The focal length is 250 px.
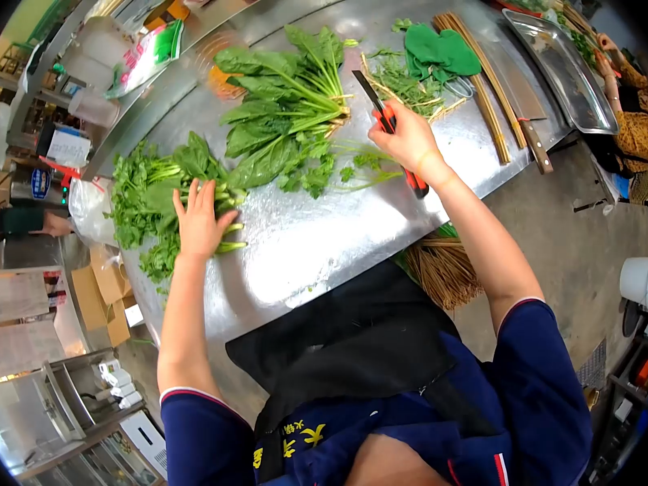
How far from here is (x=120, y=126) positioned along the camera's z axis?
49.1 centimetres

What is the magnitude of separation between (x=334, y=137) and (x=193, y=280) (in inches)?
13.46

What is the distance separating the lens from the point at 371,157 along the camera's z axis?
1.281ft

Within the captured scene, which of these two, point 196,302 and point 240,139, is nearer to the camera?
point 196,302

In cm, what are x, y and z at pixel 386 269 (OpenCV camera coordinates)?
(12.4, 5.3, 48.5)

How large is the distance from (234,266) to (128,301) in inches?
50.07

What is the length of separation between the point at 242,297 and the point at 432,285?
23.63 inches

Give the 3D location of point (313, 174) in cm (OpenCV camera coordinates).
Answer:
(-1.8, -11.8, 41.7)

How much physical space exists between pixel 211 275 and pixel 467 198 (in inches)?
18.26

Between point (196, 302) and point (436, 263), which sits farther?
point (436, 263)

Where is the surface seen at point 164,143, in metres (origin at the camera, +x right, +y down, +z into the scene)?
(-0.409, -0.260, 0.511)

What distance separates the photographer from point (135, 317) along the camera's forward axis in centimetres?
101.9

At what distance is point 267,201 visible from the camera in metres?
0.45

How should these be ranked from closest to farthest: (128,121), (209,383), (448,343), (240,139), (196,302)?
1. (448,343)
2. (209,383)
3. (196,302)
4. (240,139)
5. (128,121)

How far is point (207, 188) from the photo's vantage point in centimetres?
41.9

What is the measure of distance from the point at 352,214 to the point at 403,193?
0.09 metres

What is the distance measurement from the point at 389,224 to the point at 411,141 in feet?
0.52

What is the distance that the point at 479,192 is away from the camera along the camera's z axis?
0.38 meters

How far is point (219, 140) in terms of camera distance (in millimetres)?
474

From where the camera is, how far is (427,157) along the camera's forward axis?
0.894 ft

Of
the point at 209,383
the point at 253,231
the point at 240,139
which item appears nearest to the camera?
the point at 209,383

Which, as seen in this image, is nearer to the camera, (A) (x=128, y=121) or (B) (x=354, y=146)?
(B) (x=354, y=146)

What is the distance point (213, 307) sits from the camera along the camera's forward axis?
461mm
